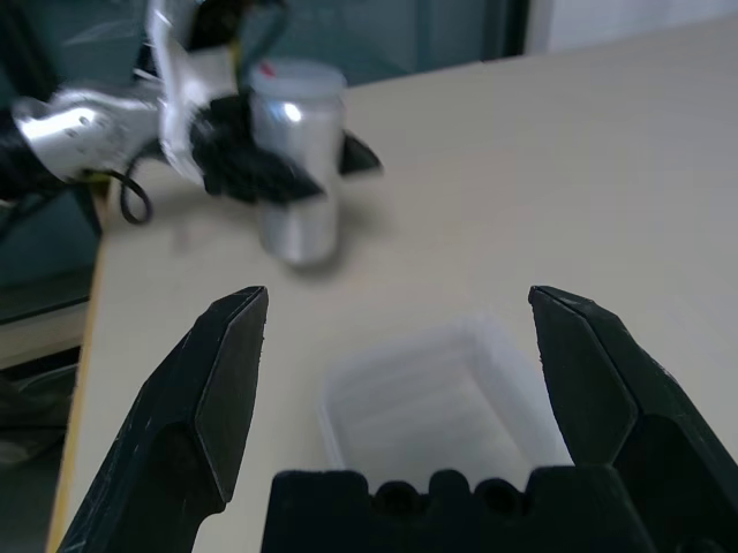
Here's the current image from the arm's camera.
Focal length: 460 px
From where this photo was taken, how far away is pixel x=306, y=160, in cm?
27.4
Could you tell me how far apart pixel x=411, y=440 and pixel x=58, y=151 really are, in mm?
297
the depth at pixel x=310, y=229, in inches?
12.2
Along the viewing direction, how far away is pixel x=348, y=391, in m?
0.263
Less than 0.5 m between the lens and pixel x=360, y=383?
yes
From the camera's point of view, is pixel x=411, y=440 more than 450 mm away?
no
